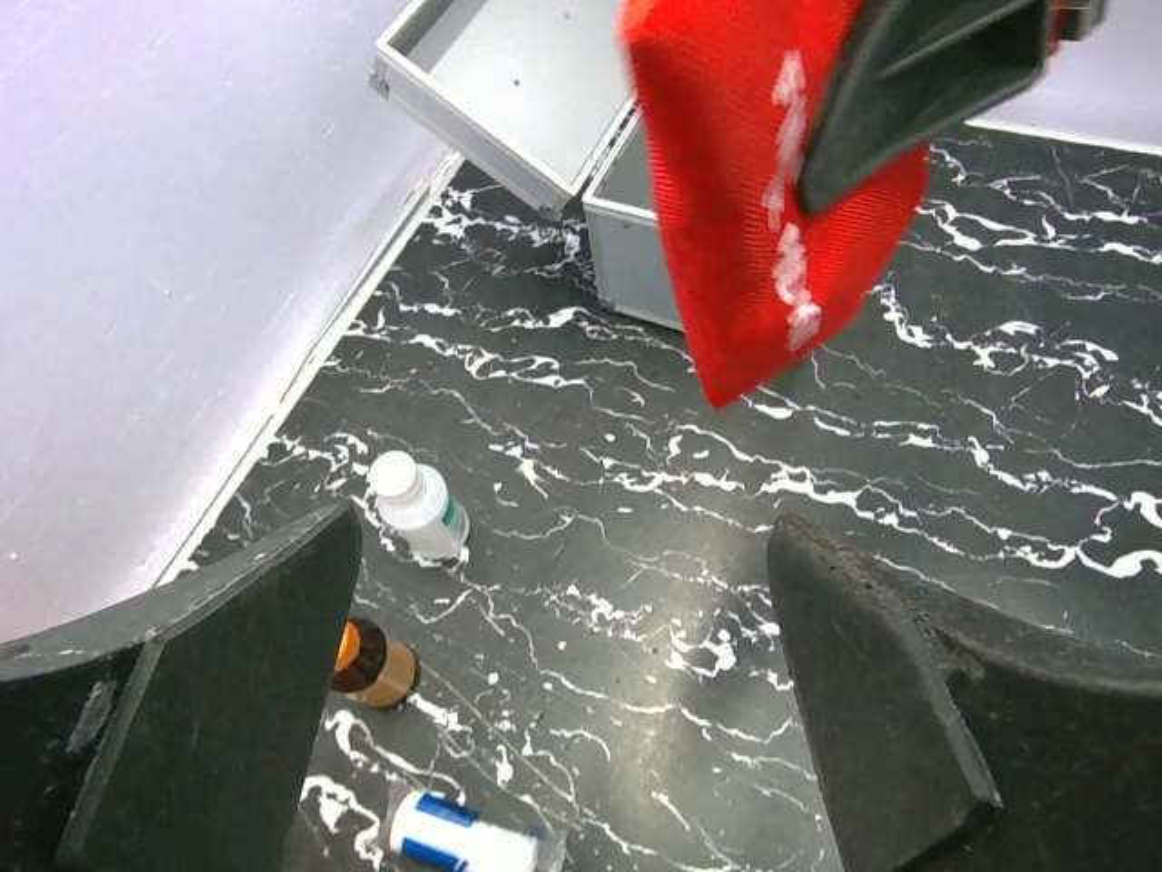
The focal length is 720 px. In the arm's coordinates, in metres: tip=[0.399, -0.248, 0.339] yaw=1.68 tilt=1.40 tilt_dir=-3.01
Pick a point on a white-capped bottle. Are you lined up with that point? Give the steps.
White-capped bottle: pixel (418, 507)
Spot straight below the gripper: (627, 745)
Offset right in the image ≈ -0.122 m
Offset up in the image ≈ 0.128 m
Image right, in the arm's axes = (cos(yaw), sin(yaw)) = (cos(1.68), sin(1.68)) = (-0.109, 0.994)
Image up, in the arm's axes = (-sin(yaw), cos(yaw)) = (-0.994, -0.109)
Move = offset right · image right + offset up · image up = -0.122 · (-0.109, 0.994) + 0.128 · (-0.994, -0.109) = (-0.114, -0.135) m
New position = tip + move = (0.399, -0.248) + (-0.114, -0.135) = (0.285, -0.383) m
Distance to move = √((-0.114)² + (-0.135)²) = 0.177 m
Lined up (within 0.02 m)? 0.177 ≥ 0.02, so no
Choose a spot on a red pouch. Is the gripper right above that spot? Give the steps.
Red pouch: pixel (768, 277)
Spot straight below the gripper: (627, 745)
Offset right in the image ≈ 0.052 m
Offset up in the image ≈ 0.069 m
Image right, in the arm's axes = (cos(yaw), sin(yaw)) = (cos(1.68), sin(1.68)) = (-0.109, 0.994)
Image up, in the arm's axes = (-sin(yaw), cos(yaw)) = (-0.994, -0.109)
Move = offset right · image right + offset up · image up = 0.052 · (-0.109, 0.994) + 0.069 · (-0.994, -0.109) = (-0.074, 0.044) m
New position = tip + move = (0.399, -0.248) + (-0.074, 0.044) = (0.325, -0.204) m
Distance to move = √((-0.074)² + 0.044²) = 0.086 m
Lined up (within 0.02 m)? 0.086 ≥ 0.02, so no
